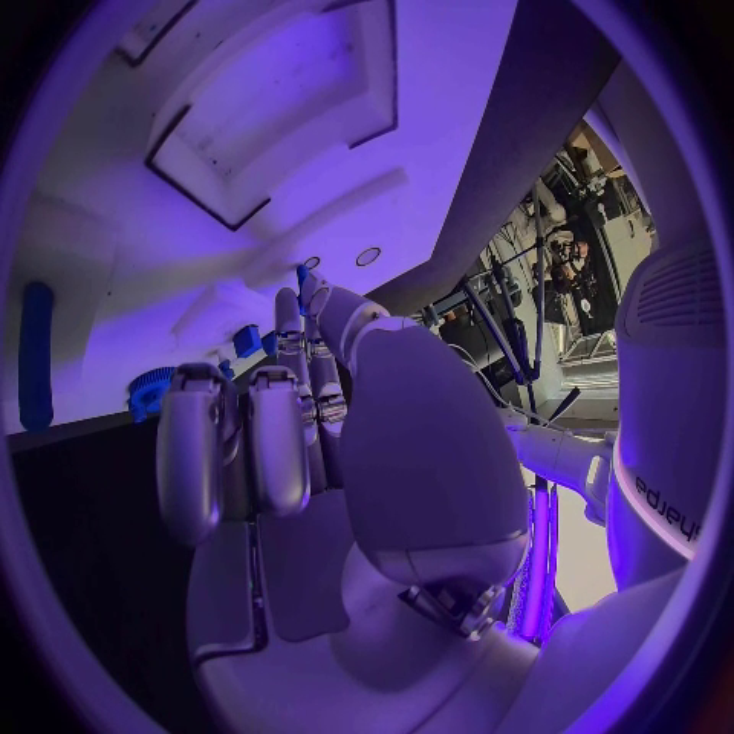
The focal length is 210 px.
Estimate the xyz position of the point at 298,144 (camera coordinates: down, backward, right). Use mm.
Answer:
(-56, -48, -19)

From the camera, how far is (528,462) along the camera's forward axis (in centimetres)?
36.0

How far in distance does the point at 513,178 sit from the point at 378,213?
6.32 inches

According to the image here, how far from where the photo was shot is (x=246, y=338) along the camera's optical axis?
0.159 metres

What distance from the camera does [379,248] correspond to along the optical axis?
0.164 meters

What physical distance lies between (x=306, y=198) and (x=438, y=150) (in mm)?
80

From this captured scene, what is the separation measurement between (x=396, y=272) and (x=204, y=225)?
212 mm

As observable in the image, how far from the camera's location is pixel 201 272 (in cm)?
8.9

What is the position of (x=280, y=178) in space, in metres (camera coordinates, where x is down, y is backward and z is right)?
(-0.051, -0.056, -0.027)

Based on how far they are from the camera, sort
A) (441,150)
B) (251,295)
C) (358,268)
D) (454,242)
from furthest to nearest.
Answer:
(454,242), (358,268), (251,295), (441,150)

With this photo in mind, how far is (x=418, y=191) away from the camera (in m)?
0.120

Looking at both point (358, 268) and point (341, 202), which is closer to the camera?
point (341, 202)

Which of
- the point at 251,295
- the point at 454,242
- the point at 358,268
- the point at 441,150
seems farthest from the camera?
the point at 454,242

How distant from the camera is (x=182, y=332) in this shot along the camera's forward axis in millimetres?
118

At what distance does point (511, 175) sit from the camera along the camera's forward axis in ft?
0.443

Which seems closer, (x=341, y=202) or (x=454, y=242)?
(x=341, y=202)

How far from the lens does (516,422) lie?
390 mm

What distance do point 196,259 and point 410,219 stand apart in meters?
0.151

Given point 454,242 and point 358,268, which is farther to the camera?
point 454,242

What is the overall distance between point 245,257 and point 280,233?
24mm

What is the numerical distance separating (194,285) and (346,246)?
0.332ft

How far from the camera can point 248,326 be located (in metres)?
0.159

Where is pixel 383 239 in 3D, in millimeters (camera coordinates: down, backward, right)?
(-83, -155, 18)
